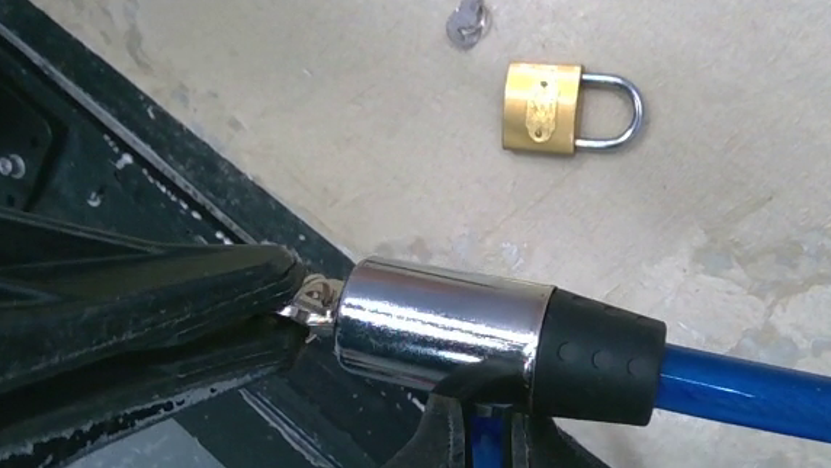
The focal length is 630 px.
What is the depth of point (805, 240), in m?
0.251
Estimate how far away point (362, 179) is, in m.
0.303
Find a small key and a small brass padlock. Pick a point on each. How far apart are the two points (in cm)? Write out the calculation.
Small key: at (468, 19), depth ≈ 26.9 cm
Small brass padlock: at (541, 85), depth ≈ 25.7 cm
Gap in the image plane ≈ 4.4 cm
Depth gap = 26.9 − 25.7 = 1.2 cm
Distance = √(gap in the image plane² + depth gap²) = √(4.4² + 1.2²) = 4.6 cm
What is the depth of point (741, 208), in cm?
25.5
